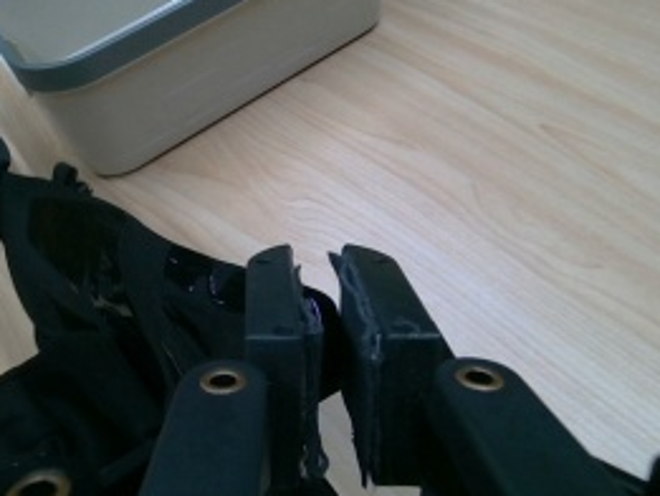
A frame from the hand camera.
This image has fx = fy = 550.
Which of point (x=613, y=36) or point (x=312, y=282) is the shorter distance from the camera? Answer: Going with point (x=312, y=282).
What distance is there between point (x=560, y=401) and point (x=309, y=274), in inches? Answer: Straight line: 4.9 inches.
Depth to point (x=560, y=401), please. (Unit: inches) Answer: About 9.3 inches from the camera.
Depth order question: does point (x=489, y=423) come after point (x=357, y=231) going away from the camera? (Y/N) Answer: N
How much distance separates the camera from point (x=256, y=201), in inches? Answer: The camera is 12.7 inches from point (x=256, y=201).
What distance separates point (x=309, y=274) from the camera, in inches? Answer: Maybe 11.2 inches.
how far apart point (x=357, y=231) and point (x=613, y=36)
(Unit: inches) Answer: Roughly 9.0 inches.
